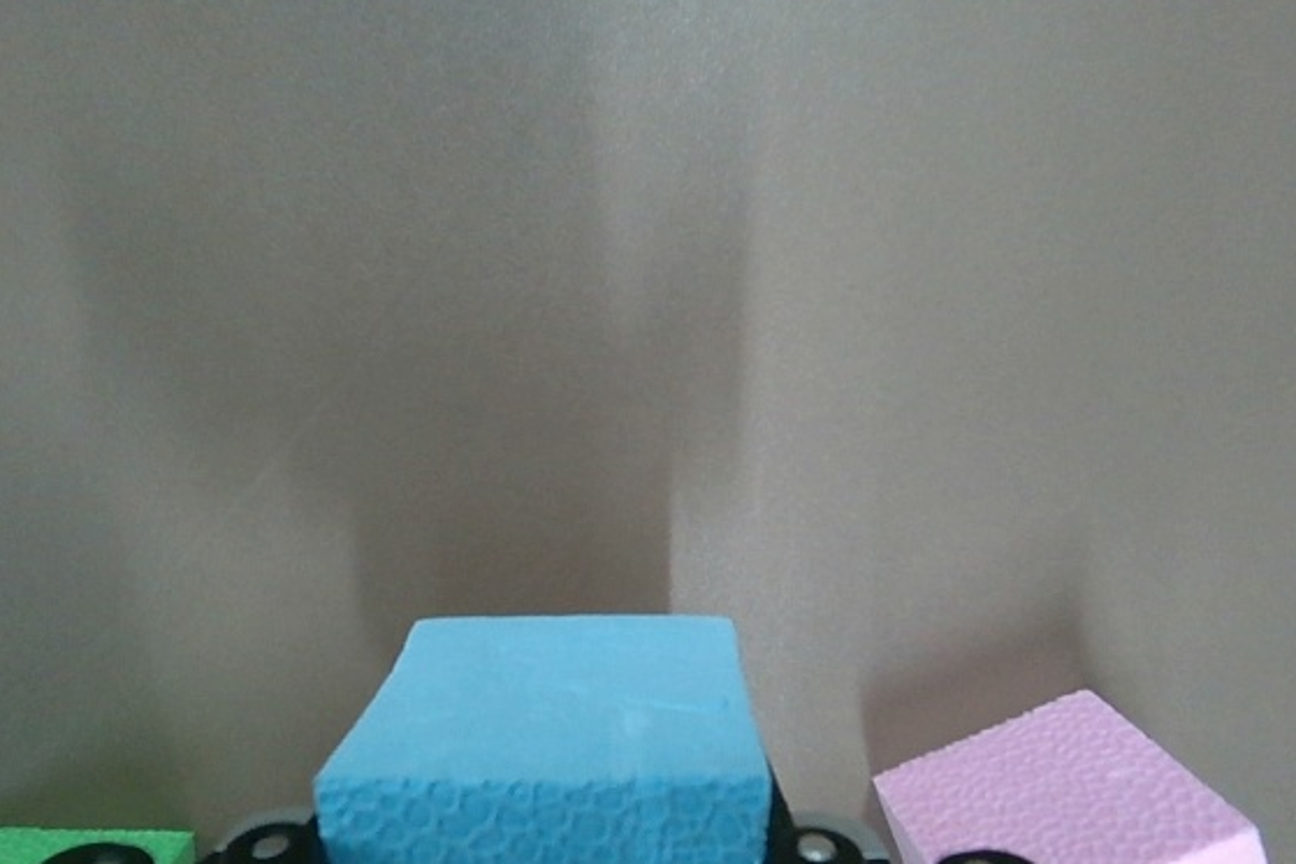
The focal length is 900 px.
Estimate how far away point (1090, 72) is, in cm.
19.9
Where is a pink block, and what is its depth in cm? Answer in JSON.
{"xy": [1062, 786], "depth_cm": 20.1}
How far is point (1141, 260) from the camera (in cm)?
20.8
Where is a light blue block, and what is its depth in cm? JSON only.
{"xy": [548, 795], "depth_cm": 11.1}
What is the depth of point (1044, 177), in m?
0.202
